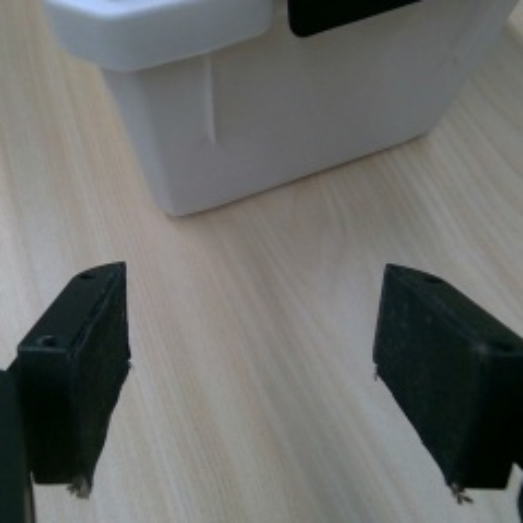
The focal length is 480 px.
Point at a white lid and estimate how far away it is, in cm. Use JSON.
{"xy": [131, 35], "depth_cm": 11.7}
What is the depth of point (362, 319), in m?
0.221
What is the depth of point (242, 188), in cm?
23.0
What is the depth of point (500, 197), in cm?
24.1
